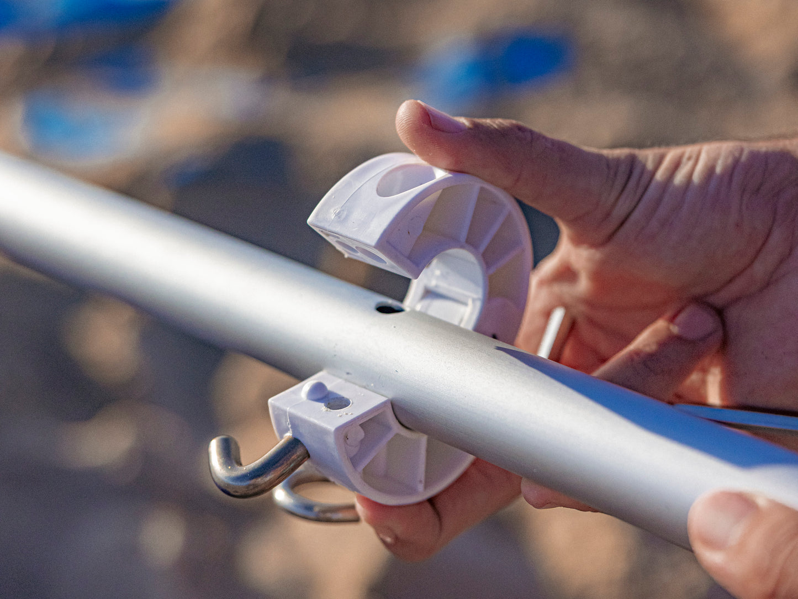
How far away does the stainless steel hook at [254, 471] sit from the point where this was shot? [mm] No need to be exact.
about 289 millimetres

